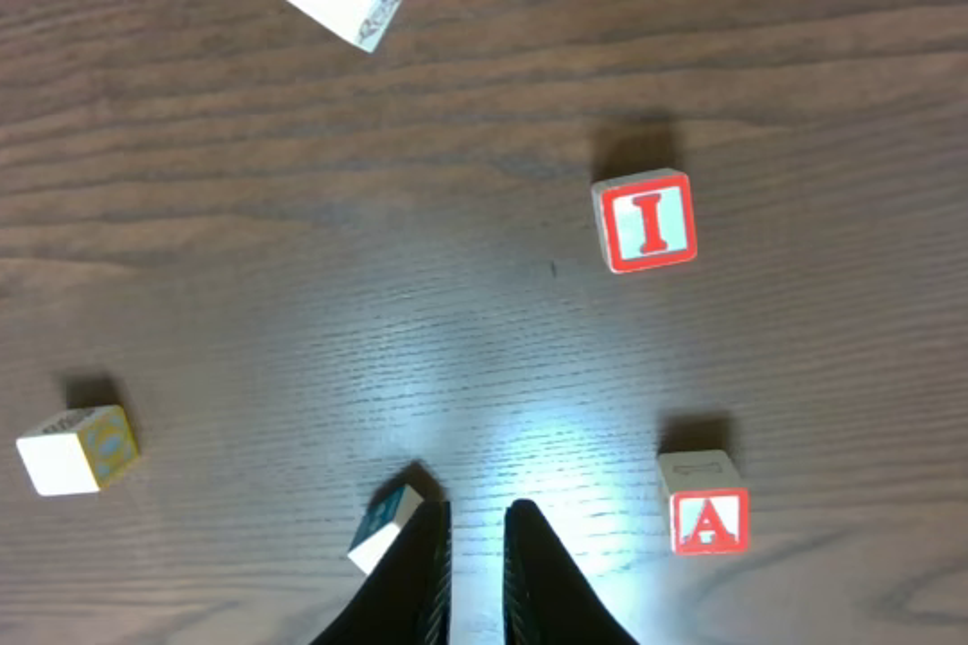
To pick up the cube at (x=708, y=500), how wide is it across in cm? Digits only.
3.1

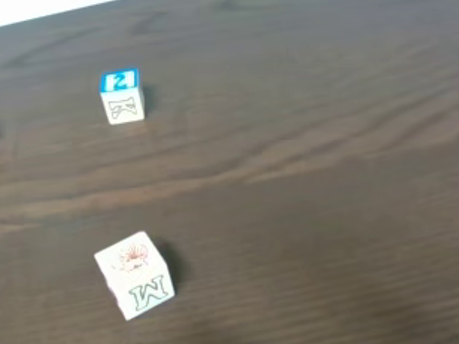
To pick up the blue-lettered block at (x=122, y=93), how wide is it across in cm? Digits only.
3.2

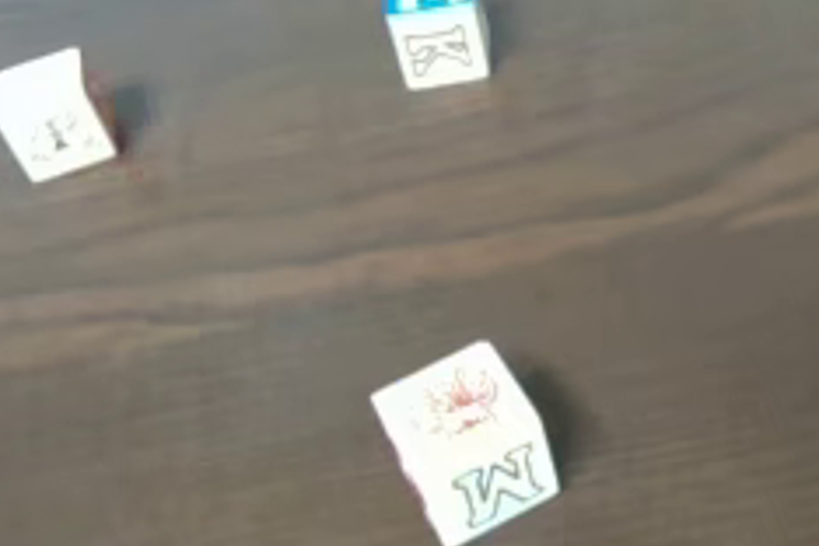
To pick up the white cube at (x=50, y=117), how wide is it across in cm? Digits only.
3.2

